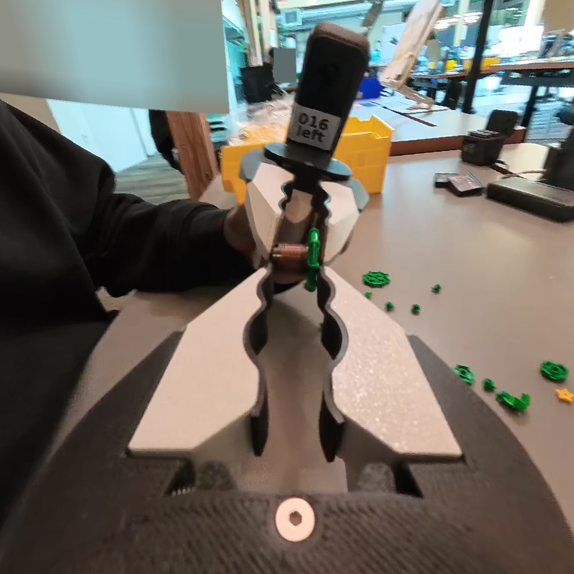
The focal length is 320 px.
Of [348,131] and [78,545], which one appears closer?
[78,545]

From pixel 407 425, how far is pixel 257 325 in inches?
2.02

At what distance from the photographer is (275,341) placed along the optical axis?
0.284 metres

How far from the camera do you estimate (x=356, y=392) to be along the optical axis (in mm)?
75

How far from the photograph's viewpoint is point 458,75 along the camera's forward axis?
3.548m

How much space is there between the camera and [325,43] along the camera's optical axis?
0.718 feet

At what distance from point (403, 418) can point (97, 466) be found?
6.2cm

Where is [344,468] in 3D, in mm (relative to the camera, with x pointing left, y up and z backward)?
(-35, -108, -185)

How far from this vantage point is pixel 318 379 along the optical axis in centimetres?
24.3

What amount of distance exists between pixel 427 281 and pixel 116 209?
383mm

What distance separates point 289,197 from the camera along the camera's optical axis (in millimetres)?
220

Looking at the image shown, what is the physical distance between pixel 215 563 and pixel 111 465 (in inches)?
1.14

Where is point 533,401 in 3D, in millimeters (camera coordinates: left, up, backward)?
(-165, -77, -206)

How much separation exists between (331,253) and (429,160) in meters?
0.680

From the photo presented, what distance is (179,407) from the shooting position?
72 millimetres

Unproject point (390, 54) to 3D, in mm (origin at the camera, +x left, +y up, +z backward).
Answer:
(-1607, 3536, -4985)

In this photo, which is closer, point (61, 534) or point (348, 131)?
point (61, 534)

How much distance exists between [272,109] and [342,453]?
728 mm

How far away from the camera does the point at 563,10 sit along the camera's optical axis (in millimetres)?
1979

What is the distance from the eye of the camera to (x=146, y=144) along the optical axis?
15.990 ft
